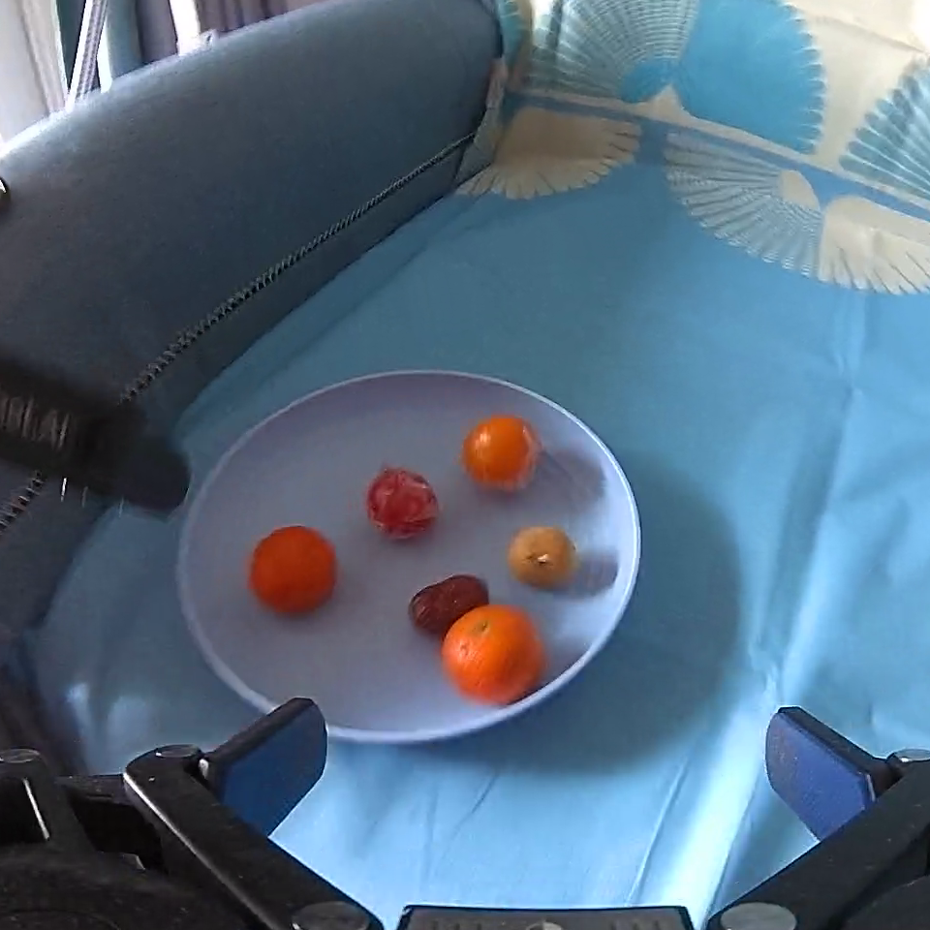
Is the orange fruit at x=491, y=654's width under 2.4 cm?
no
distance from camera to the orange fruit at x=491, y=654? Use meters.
0.261 m
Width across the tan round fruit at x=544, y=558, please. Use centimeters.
2.9 cm
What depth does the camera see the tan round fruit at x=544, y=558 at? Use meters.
0.297 m
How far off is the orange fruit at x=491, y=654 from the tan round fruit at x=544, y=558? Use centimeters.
5.3 cm
